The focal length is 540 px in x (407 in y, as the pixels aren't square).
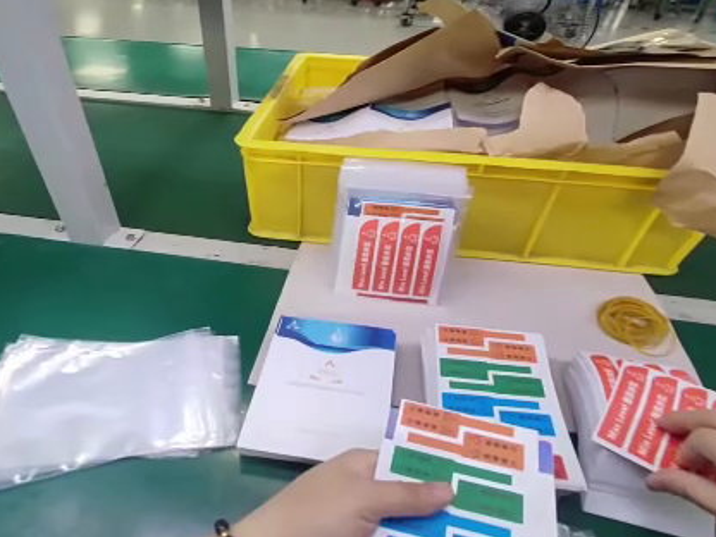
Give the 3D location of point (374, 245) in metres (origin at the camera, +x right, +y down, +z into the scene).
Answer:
(0.014, -0.030, 0.508)

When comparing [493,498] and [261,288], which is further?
[261,288]

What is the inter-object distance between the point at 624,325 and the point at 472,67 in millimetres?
356

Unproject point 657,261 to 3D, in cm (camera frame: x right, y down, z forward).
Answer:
(30.7, -1.4, 59.4)

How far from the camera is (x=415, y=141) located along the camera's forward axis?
507 millimetres

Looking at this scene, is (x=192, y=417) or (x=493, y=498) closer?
(x=493, y=498)

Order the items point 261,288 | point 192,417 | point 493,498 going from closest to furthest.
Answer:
point 493,498, point 192,417, point 261,288

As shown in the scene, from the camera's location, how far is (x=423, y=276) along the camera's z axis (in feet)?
1.73

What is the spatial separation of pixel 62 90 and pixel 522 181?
427mm

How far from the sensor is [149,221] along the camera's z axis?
24.08 inches

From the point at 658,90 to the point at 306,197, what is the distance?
404 millimetres

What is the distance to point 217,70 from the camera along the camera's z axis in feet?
2.64

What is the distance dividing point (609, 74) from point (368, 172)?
31.2 cm

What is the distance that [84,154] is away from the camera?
480 millimetres

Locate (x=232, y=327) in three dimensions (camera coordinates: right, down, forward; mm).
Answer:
(-115, 69, 510)

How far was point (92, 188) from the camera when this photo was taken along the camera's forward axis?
0.52 meters

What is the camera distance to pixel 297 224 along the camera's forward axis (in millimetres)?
591

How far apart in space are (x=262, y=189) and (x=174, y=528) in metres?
0.35

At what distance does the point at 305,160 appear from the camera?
1.659 feet

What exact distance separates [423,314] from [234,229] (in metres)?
0.24

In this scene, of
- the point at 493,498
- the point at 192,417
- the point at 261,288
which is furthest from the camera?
the point at 261,288

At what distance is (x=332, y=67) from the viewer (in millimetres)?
730
